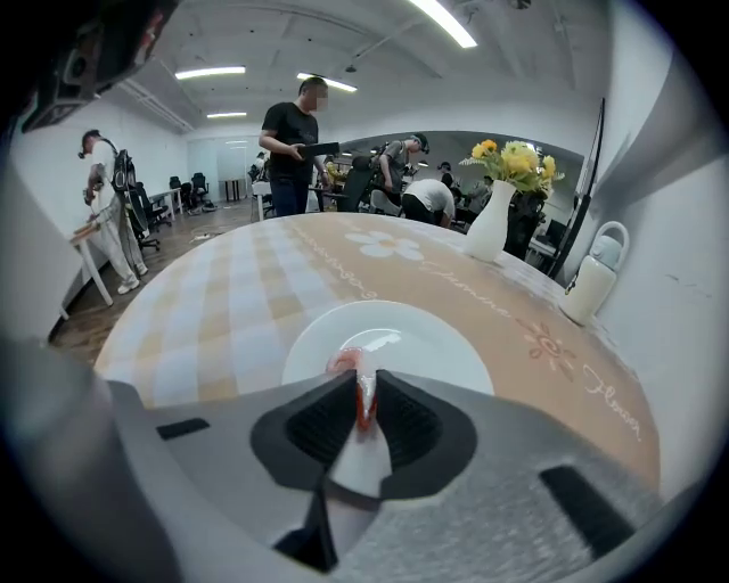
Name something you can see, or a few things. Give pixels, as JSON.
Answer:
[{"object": "shrimp", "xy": [361, 393]}]

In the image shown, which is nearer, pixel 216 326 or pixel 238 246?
pixel 216 326

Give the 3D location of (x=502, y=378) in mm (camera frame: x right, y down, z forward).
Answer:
(128, 85, 126)

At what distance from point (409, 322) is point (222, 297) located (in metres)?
0.20

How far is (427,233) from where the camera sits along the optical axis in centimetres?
54.0

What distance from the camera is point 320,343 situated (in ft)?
0.44

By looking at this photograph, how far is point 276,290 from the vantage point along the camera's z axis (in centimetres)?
18.6

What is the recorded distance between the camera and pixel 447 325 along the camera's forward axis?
0.16 metres

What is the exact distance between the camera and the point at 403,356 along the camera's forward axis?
0.14 meters

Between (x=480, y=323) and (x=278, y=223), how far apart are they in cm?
49.4

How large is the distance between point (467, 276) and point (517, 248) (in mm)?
1427

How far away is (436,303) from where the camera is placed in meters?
0.21

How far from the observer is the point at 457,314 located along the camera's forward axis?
0.653 ft

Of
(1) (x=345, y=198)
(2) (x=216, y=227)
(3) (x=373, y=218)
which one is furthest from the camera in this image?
(2) (x=216, y=227)

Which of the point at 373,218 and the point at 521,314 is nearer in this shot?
the point at 521,314

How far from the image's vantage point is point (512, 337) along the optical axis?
0.17 metres

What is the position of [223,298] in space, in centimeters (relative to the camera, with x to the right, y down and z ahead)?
(-15.9, 1.2, 15.9)

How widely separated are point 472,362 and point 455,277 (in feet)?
0.62
